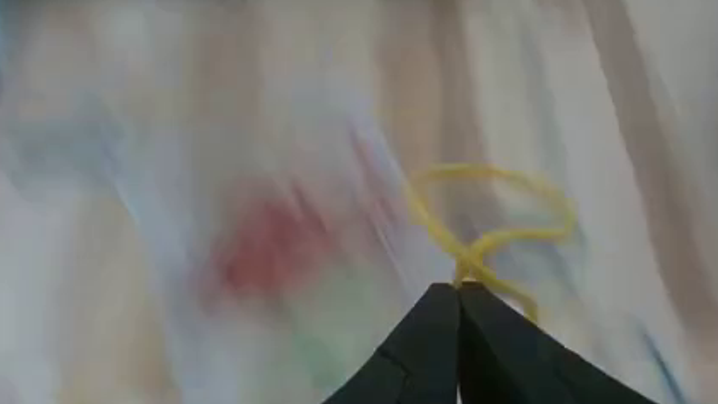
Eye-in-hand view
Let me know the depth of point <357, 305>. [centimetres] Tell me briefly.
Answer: Point <357, 305> is at a depth of 32.7 cm.
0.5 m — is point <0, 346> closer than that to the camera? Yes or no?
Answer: yes
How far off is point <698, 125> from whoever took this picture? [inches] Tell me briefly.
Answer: The depth of point <698, 125> is 14.6 in.
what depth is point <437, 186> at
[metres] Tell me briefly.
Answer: Point <437, 186> has a depth from the camera of 0.366 m.
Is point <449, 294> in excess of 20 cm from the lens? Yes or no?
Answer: no
